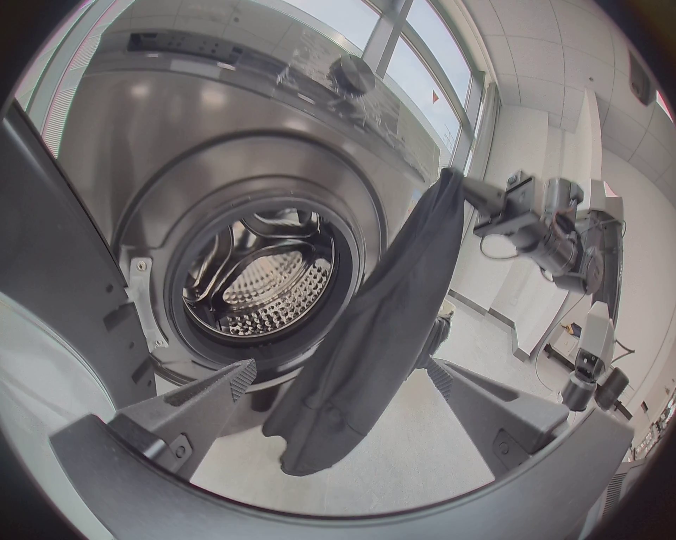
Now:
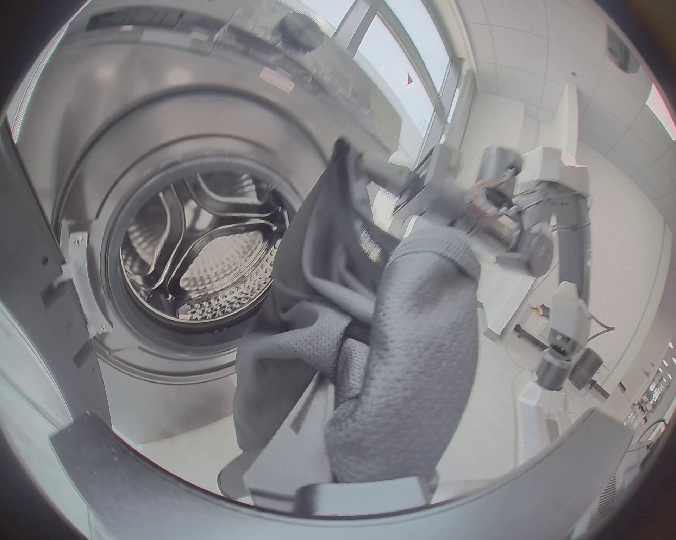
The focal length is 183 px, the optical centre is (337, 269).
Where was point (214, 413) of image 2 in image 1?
[249, 423]
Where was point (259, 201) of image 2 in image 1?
[300, 224]
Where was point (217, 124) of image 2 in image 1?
[283, 166]
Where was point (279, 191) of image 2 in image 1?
[333, 224]
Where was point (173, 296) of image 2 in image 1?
[214, 308]
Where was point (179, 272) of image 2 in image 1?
[223, 287]
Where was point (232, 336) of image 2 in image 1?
[278, 351]
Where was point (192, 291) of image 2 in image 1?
[233, 304]
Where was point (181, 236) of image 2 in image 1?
[228, 255]
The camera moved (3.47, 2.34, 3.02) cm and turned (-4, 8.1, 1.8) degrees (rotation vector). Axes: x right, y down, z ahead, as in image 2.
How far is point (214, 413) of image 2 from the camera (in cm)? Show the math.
In image 1: (249, 423)
Lens distortion: too large to triangulate
Depth ≈ 33.0 cm
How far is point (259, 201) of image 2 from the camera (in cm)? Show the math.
In image 1: (300, 224)
Lens distortion: too large to triangulate
Depth ≈ 50.3 cm
